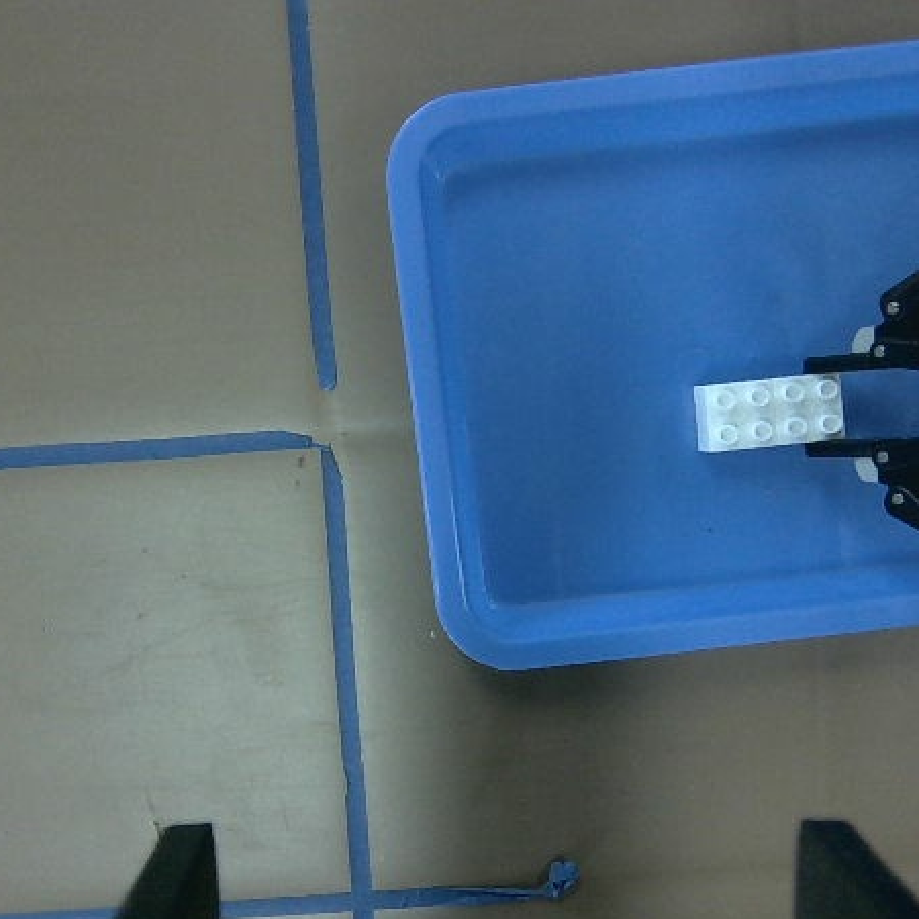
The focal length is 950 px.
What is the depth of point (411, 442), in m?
0.470
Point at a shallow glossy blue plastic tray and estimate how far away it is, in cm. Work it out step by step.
Position in the image: (621, 242)
Opposite edges: (730, 64), (796, 636)
Apparent span = √((796 − 730)² + (636 − 64)²) = 576 px
Actual span ≈ 26.4 cm
Depth = focal length × actual span ÷ apparent span = 950 × 26.4 ÷ 576 = 43.5 cm
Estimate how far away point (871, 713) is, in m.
0.479
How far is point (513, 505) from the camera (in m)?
0.471
